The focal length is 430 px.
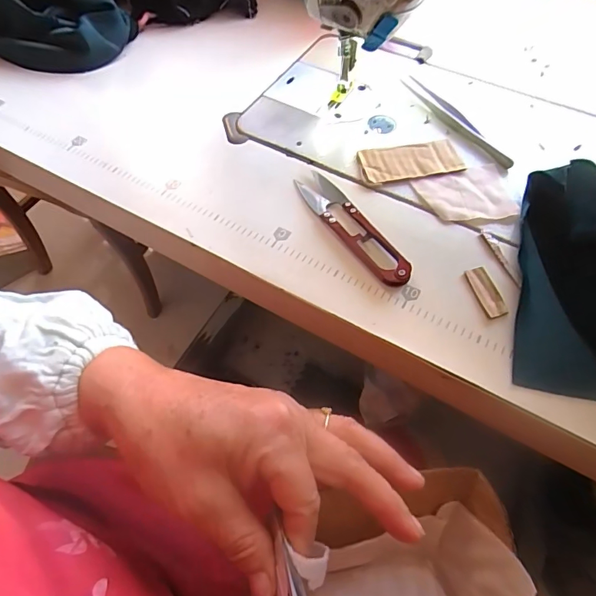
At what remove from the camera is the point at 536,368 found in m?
0.26

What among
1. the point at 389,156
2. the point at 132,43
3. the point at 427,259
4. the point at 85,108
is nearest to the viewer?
the point at 427,259

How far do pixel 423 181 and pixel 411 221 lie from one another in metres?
0.04

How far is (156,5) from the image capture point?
0.46 m

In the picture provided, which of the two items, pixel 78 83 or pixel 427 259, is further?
pixel 78 83

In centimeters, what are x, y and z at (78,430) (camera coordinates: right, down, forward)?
(-12.0, 7.2, 23.6)

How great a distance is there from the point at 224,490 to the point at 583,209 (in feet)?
0.96

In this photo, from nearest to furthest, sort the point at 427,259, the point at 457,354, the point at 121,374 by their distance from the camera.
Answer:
1. the point at 121,374
2. the point at 457,354
3. the point at 427,259

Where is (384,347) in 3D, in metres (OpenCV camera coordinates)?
(0.055, 0.032, 0.275)

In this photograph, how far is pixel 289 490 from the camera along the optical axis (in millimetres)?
197

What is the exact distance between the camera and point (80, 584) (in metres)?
0.21

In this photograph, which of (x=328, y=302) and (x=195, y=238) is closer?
(x=328, y=302)

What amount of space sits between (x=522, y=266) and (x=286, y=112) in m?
0.24

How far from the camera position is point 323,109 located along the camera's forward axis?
389 mm

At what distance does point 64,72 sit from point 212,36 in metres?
0.15

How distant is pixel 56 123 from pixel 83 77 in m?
0.07

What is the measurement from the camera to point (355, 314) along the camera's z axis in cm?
27.9

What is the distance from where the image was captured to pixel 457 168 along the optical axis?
34.0cm

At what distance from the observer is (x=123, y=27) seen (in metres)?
0.43

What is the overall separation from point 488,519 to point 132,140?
388mm

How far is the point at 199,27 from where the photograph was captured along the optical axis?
0.47m

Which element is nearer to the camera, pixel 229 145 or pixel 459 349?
pixel 459 349

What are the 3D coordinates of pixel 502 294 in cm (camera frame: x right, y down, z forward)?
(13.3, -0.2, 28.2)
